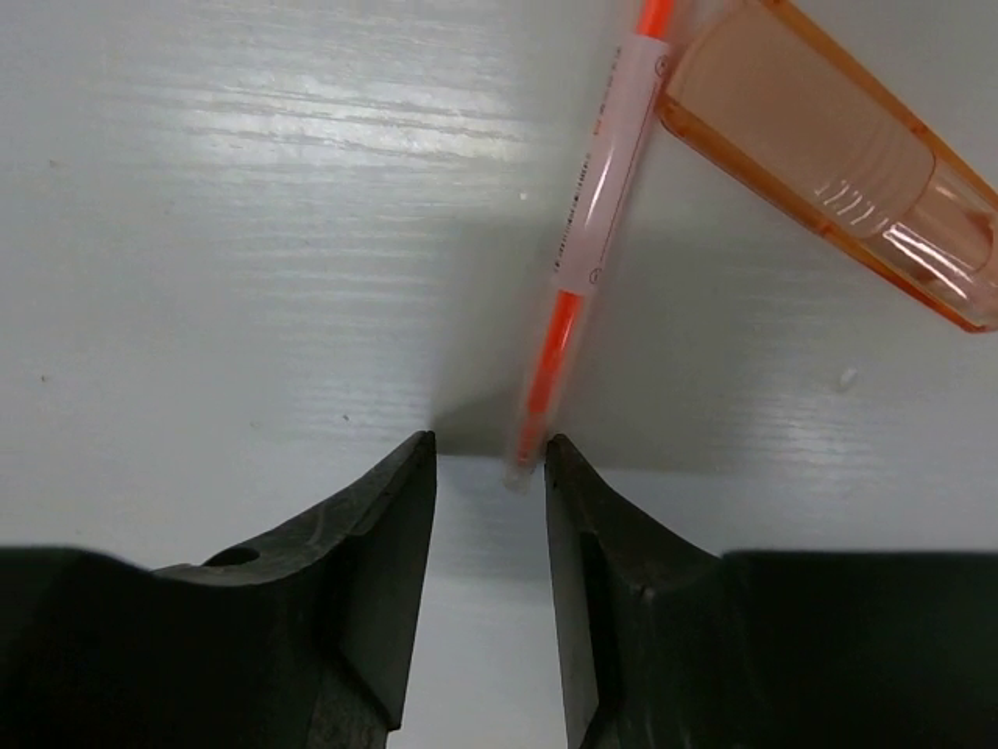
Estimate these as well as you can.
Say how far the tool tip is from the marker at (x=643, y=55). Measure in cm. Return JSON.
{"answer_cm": 9.1}
